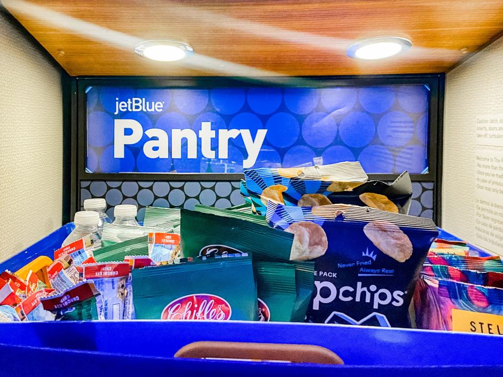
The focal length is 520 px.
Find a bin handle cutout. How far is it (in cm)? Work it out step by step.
Location: (259, 352)
Endpoints: (181, 349), (341, 358)
Apparent span = √((341 - 181)² + (358 - 349)²) = 160 px
Actual span ≈ 13.7 cm
Distance from the camera = focal length × actual span / apparent span = 520 × 13.7 / 160 = 44.5 cm
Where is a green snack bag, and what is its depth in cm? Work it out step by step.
Location: (197, 289)
Endpoints: (134, 294), (255, 286)
Apparent span = √((255 - 134)² + (294 - 286)²) = 121 px
Actual span ≈ 12.0 cm
Distance from the camera = focal length × actual span / apparent span = 520 × 12.0 / 121 = 51.6 cm
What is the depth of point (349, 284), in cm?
53.9
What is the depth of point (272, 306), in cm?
53.5
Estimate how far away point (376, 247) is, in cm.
53.7
